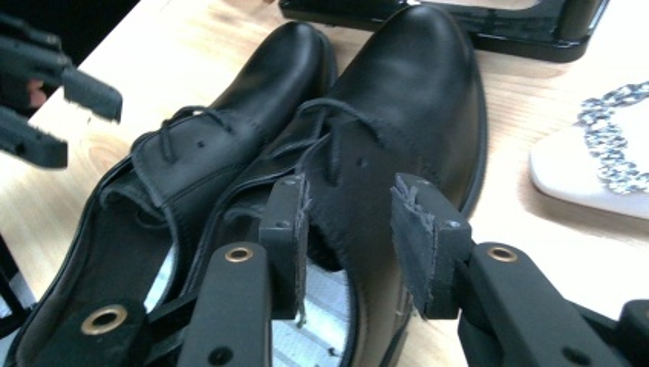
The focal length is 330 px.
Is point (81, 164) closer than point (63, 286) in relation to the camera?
No

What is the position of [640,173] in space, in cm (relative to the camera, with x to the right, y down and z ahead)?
(13.2, -0.4, 13.8)

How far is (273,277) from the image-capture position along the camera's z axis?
0.239 ft

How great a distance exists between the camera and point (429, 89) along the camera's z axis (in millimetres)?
173

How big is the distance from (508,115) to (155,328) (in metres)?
0.224

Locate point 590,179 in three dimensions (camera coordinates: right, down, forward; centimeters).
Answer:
(12.1, -0.2, 15.0)

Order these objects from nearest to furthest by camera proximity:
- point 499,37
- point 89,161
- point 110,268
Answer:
point 110,268 → point 499,37 → point 89,161

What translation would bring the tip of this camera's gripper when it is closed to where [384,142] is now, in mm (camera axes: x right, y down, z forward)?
(16, -23, 24)

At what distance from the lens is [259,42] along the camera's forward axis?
34.2 cm

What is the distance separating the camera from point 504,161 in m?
0.200

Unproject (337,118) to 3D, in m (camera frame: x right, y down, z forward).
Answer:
(0.006, -0.026, 0.133)

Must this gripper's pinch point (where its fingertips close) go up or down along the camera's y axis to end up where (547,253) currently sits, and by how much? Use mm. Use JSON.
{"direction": "down", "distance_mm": 30}

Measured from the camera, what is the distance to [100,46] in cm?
47.4

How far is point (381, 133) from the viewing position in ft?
0.449

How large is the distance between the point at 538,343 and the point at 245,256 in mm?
53

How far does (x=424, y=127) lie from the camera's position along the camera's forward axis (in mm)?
162

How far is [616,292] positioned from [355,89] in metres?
0.157

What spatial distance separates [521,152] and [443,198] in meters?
0.147

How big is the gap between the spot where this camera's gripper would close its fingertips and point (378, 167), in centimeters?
2.2

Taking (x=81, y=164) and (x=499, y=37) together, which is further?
(x=81, y=164)

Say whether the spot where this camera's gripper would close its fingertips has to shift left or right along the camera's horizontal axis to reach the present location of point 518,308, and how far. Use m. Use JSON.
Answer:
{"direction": "right", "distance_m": 0.023}

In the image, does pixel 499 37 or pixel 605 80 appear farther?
pixel 499 37

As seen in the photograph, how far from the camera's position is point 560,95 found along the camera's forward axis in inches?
8.09

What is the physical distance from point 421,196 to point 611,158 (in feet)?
0.396

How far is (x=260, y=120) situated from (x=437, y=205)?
0.496 ft

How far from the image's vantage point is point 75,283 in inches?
7.45

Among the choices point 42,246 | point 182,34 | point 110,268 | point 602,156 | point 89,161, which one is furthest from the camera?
point 182,34
